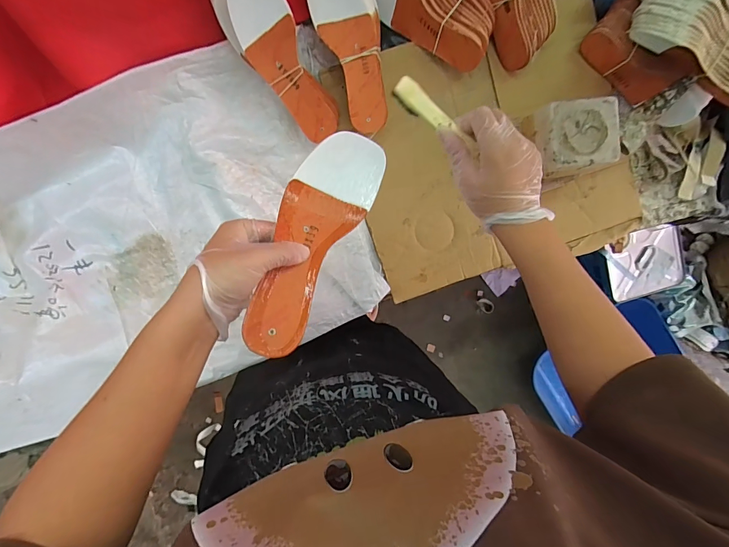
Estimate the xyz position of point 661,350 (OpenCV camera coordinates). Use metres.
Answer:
(1.142, 0.294, 1.434)

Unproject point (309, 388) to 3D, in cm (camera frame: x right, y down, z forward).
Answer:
(-6.3, 13.2, 42.8)

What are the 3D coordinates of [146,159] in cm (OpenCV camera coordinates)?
(-36.2, -18.9, 61.8)

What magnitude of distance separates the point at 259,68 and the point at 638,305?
4.925 ft

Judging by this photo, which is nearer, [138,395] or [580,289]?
[138,395]

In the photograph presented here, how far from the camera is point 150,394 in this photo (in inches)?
11.47

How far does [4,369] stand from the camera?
1.852 feet

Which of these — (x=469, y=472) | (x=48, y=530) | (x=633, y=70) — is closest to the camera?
(x=469, y=472)

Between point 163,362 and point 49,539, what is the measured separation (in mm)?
131

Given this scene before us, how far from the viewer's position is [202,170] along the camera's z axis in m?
0.62

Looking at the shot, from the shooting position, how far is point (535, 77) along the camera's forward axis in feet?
2.24

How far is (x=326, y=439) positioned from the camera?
0.33 meters

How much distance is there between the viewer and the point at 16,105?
53.8 centimetres

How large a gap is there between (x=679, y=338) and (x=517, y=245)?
1.42m

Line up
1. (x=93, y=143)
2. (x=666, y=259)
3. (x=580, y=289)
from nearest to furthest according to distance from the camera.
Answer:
(x=580, y=289) → (x=93, y=143) → (x=666, y=259)

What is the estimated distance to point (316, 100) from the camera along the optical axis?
1.947 feet

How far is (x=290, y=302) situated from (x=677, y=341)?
5.247 feet

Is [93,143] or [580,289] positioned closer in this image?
[580,289]

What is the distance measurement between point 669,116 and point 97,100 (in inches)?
39.07

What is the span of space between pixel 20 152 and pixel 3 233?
0.467 feet

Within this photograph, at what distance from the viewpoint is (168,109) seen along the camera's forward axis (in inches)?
23.33

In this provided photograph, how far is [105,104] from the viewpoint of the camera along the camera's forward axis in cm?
56.4

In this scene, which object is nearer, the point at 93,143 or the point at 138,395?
the point at 138,395
